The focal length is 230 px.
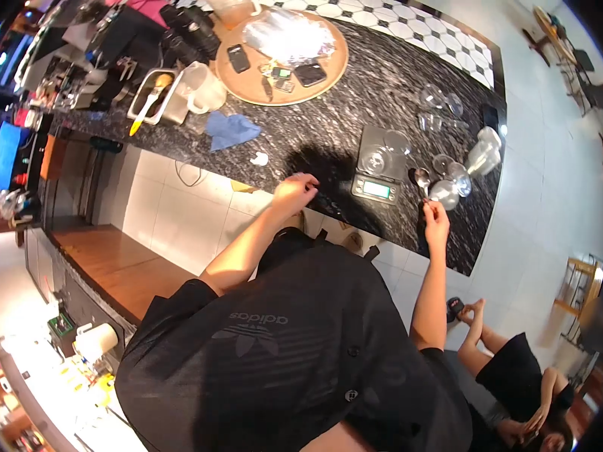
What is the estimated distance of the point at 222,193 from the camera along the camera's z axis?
149.5 cm

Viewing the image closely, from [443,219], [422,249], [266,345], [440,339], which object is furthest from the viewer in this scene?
[422,249]

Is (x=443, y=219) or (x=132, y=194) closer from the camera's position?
(x=443, y=219)

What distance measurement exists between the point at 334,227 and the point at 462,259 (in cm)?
94.1

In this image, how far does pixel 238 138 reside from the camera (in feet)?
1.951

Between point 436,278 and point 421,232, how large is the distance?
0.598 ft

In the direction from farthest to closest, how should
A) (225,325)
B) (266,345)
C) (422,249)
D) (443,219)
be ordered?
(422,249) > (443,219) > (225,325) > (266,345)

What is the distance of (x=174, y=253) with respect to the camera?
1.605 meters

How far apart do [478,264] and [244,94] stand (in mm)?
1861

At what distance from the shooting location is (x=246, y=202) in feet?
4.900

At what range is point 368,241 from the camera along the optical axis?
4.541ft

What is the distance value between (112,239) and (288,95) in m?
2.032

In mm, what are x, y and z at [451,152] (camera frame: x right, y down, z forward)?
(451, -223, 562)

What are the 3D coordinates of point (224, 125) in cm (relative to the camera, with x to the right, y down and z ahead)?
(-21.2, -28.2, 57.4)

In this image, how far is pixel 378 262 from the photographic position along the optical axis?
1430 mm

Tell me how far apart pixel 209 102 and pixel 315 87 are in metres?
0.314

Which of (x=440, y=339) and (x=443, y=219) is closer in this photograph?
(x=440, y=339)

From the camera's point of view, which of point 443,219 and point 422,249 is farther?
point 422,249

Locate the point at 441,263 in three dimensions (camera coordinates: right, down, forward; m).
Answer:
(0.313, 0.082, 0.444)

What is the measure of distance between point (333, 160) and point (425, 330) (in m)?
0.470

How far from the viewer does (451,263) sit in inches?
22.79

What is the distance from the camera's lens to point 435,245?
46.8cm

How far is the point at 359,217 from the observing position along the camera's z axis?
0.600 metres
